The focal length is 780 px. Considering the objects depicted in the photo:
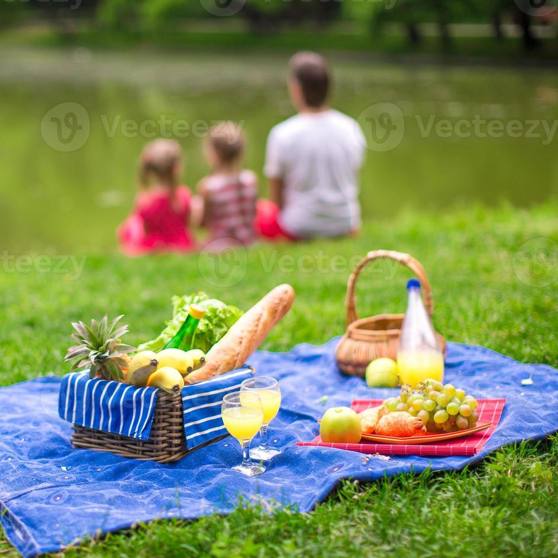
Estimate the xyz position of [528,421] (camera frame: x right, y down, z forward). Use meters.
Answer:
(1.04, 0.60, 3.26)

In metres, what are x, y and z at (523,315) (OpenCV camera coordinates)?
(1.52, 0.22, 4.83)

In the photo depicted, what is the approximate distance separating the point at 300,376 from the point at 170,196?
12.3 ft

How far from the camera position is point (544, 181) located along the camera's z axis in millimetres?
12194

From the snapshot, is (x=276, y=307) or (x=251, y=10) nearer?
(x=276, y=307)

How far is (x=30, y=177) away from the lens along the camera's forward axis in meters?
13.4

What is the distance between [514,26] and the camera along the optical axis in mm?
33760

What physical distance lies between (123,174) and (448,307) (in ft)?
30.5

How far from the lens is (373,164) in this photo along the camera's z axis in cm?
1415

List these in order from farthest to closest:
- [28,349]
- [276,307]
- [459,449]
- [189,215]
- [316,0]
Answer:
[316,0] > [189,215] > [28,349] > [276,307] > [459,449]

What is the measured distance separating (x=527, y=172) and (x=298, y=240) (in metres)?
6.58

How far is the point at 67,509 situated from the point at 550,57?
29.3 meters

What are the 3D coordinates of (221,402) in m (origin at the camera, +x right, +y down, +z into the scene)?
(-0.24, 0.51, 3.25)

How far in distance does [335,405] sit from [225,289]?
2612mm

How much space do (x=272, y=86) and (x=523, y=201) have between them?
618 inches

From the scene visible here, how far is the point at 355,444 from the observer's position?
316 centimetres

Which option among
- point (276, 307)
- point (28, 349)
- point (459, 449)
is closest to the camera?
point (459, 449)

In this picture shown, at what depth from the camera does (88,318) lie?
5521mm

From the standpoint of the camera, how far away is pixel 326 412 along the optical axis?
10.6 ft

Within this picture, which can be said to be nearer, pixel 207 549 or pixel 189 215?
pixel 207 549

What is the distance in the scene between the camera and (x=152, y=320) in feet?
17.7

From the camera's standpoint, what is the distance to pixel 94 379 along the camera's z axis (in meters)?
3.26

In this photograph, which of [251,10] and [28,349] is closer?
[28,349]
